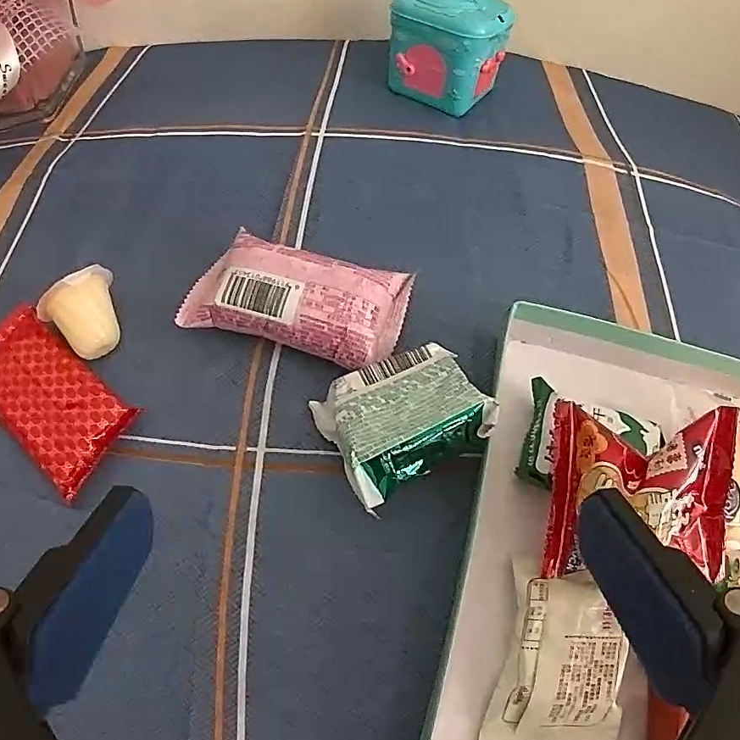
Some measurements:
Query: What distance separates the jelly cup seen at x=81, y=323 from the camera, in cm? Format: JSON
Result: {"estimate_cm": 24}
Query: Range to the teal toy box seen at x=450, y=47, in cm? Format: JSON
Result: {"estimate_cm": 32}
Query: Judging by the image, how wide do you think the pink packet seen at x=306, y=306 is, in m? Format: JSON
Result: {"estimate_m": 0.05}
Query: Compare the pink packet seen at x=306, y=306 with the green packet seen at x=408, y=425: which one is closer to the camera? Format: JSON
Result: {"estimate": "green packet"}
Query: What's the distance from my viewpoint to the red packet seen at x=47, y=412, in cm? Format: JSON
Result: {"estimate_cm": 23}
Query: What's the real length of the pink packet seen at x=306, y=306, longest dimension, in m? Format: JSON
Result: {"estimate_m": 0.11}
